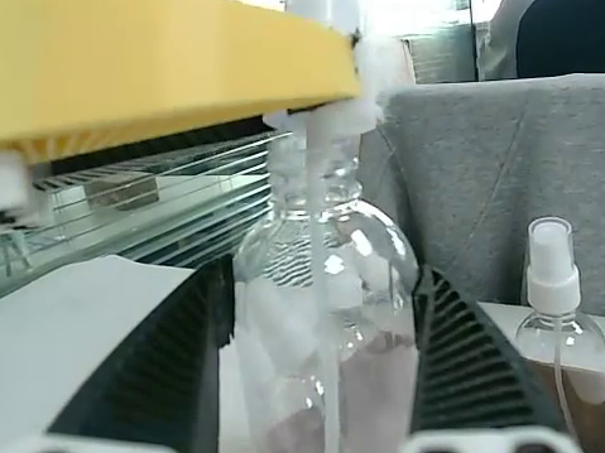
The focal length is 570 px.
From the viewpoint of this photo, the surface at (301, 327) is thirteen centimetres away.
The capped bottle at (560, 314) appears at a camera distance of twenty-eight centimetres.
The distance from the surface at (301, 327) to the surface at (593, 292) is forty-six centimetres.
